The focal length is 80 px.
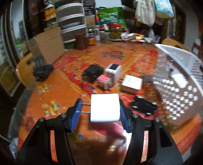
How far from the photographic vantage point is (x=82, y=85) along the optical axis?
0.954 feet

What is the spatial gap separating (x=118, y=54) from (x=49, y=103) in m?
0.46

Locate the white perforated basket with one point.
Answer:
(177,81)

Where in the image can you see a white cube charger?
[113, 72]

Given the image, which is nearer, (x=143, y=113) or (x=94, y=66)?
(x=143, y=113)

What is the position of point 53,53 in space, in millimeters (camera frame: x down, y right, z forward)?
(-177, -301, 420)

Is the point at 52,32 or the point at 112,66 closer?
the point at 112,66

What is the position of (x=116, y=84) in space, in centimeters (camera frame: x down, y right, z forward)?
(1.2, 5.9, 27.4)

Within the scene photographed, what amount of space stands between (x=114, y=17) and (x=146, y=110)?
4.355ft

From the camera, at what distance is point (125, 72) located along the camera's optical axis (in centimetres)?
32.5

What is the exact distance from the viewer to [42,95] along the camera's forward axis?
264mm

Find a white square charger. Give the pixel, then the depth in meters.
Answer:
(105, 107), 0.102 meters

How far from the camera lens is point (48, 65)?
14.03 inches

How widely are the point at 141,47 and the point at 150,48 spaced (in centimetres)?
10.1

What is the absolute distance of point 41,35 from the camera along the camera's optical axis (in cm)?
29.4

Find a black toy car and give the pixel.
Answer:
(144,106)

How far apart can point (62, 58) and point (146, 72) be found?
1.711 ft

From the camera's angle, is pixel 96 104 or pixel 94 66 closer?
pixel 96 104

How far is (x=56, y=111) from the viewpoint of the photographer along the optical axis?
21.3 centimetres

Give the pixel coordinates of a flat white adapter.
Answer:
(131, 84)

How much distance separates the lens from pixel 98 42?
0.67 m

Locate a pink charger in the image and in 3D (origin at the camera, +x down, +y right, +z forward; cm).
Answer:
(104,81), at (0.2, 1.5, 22.7)

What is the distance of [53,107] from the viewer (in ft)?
0.73
